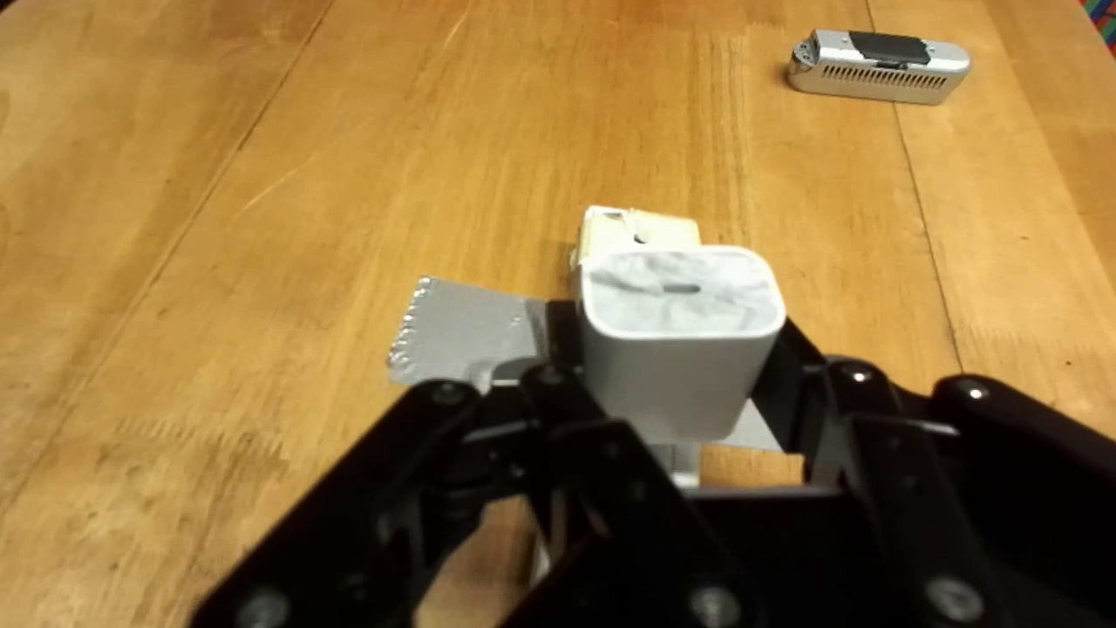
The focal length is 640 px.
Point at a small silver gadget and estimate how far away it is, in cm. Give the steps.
Position in the image: (885, 78)
Opposite edges: (791, 57), (966, 75)
Span in the image = √((966 - 791)² + (75 - 57)²) = 176 px
Actual span ≈ 8.8 cm
Depth = focal length · actual span / span in the image = 640 · 8.8 / 176 = 32.0 cm
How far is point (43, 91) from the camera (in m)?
0.295
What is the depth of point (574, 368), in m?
0.133
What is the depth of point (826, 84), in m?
0.334
